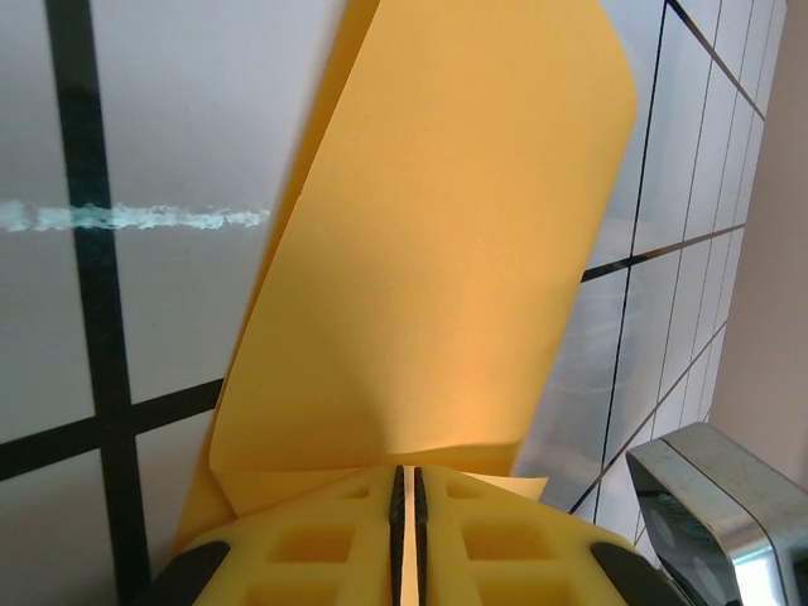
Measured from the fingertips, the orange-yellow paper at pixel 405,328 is 3.0 cm away.
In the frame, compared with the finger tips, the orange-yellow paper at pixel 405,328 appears higher.
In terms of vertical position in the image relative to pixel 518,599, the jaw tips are further up.
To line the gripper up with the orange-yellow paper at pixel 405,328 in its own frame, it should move 0.1 cm left and 2.7 cm up.
